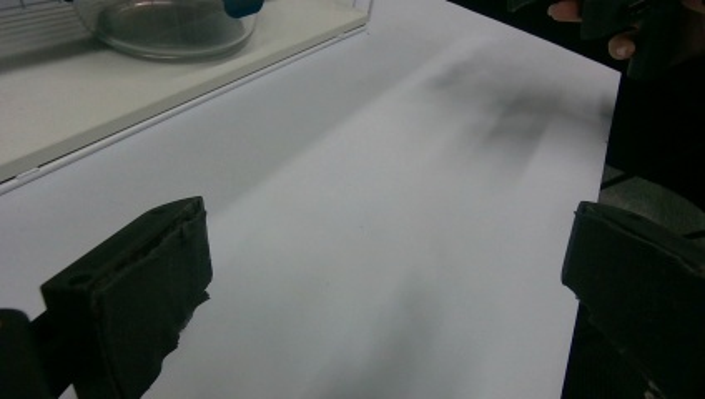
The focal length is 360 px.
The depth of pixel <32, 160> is 183 millimeters.
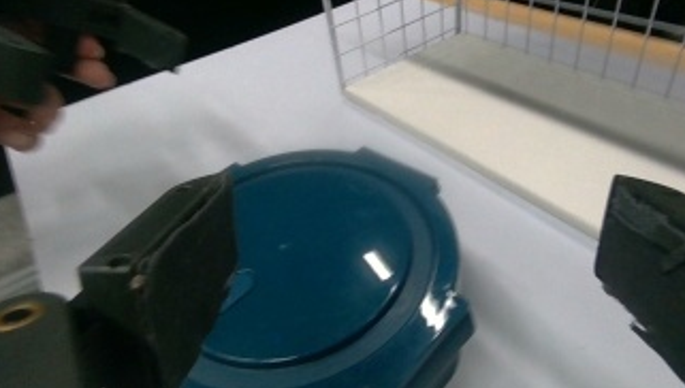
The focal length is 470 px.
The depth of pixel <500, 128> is 339 millimeters.
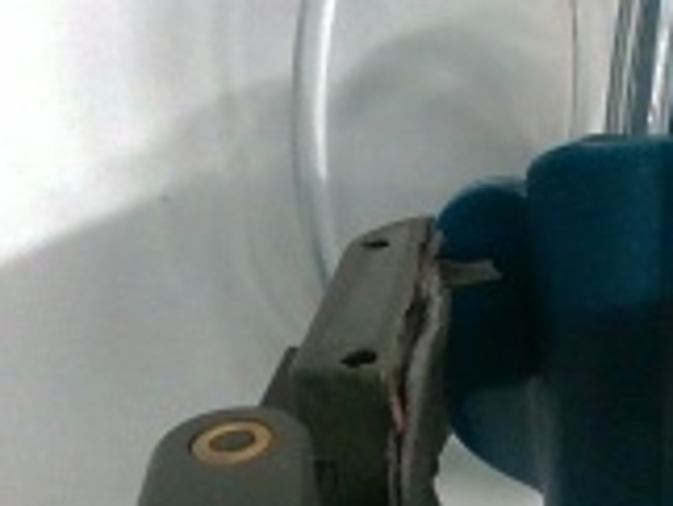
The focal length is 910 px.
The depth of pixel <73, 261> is 143 millimeters.
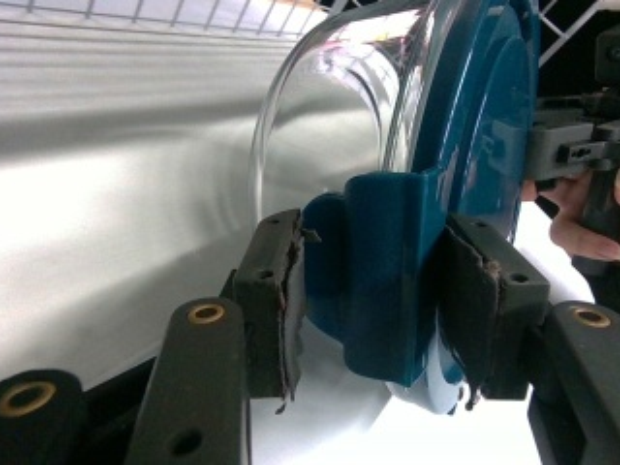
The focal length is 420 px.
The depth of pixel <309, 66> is 148 millimeters.
